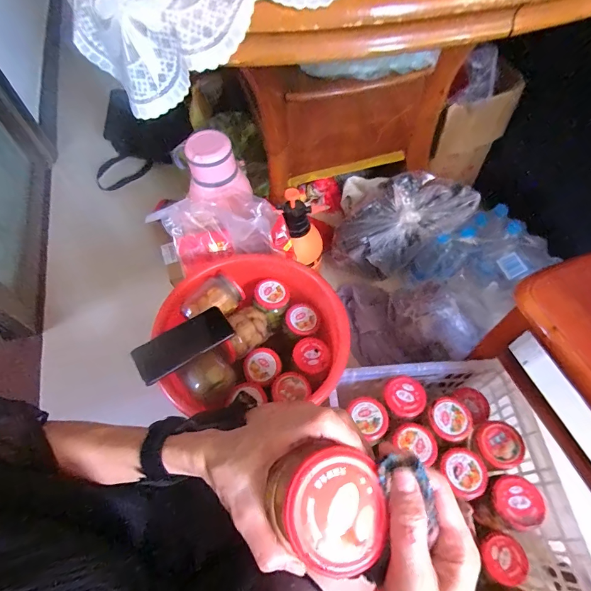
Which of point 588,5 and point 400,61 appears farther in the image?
point 400,61

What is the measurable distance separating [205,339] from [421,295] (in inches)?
19.59

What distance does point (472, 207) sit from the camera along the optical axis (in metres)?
0.80

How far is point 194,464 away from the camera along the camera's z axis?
283 millimetres

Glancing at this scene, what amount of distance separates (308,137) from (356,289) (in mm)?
430

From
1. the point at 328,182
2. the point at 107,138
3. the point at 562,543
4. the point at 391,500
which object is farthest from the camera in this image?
the point at 107,138

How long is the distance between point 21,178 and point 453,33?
5.738 ft

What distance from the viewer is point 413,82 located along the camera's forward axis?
784 mm

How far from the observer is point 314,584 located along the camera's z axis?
1.256 feet

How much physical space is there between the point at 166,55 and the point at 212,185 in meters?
0.45

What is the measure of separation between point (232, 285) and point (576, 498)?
0.79 m

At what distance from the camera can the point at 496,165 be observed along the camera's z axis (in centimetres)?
100.7

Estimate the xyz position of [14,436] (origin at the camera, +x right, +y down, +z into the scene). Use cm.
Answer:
(-25.4, 12.7, 31.7)

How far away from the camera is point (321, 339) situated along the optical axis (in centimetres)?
70.0

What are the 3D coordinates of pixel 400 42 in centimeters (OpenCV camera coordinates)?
(10.4, -24.9, 34.5)

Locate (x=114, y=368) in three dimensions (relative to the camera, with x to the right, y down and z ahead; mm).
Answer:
(-552, 222, 1073)

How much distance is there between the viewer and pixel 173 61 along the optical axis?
0.35 meters

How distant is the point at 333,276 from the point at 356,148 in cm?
37.4

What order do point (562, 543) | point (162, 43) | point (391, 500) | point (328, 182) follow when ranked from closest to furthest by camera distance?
point (391, 500)
point (162, 43)
point (562, 543)
point (328, 182)

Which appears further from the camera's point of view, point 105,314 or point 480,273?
point 105,314

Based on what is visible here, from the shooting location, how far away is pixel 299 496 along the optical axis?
0.22 metres

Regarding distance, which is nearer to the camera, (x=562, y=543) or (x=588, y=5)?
(x=588, y=5)

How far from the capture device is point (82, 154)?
1518 millimetres
